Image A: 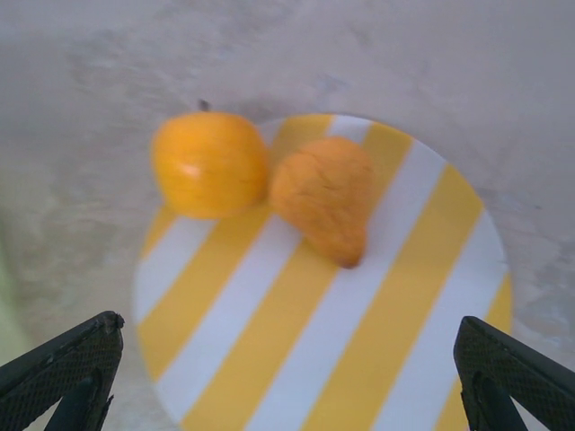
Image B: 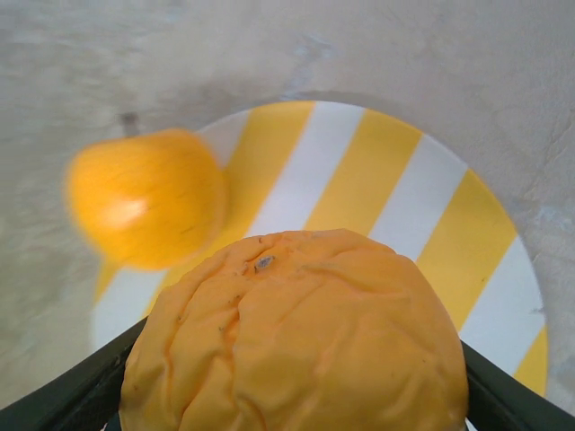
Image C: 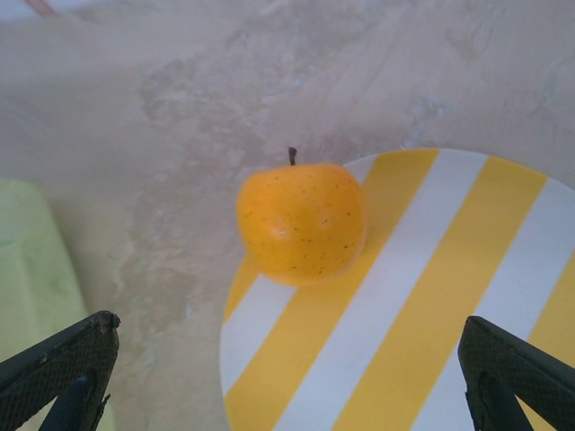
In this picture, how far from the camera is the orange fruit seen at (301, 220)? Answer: I'd say 18.0 cm.
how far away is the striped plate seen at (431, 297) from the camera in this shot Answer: Roughly 21.6 cm.
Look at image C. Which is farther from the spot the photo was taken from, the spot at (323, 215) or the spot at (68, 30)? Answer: That's the spot at (68, 30).
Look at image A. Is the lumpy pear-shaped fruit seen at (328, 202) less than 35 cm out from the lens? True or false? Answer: True
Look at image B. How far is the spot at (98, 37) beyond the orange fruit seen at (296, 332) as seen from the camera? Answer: Roughly 21.0 cm farther from the camera.
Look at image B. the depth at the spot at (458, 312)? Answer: It's about 18.3 cm away.
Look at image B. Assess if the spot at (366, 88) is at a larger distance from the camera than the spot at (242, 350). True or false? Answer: True
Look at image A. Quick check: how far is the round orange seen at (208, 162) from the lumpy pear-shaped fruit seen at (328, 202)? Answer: Estimated: 7.5 cm.
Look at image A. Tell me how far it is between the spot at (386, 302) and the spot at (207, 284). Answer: Estimated: 12.6 cm.
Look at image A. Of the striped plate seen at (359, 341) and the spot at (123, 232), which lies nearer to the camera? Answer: The striped plate seen at (359, 341) sits closer.
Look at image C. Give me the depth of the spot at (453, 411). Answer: 19.3 cm.
